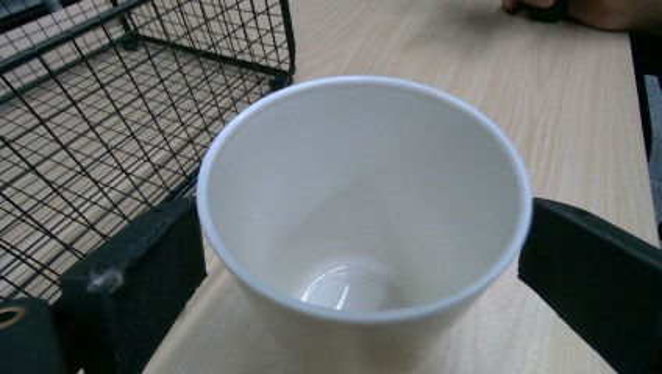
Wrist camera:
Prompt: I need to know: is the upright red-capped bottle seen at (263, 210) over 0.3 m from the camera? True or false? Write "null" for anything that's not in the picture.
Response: null

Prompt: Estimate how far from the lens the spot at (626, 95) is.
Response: 0.257 m

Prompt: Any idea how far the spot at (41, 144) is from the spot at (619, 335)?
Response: 0.326 m

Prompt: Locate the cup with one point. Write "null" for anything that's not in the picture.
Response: (364, 211)

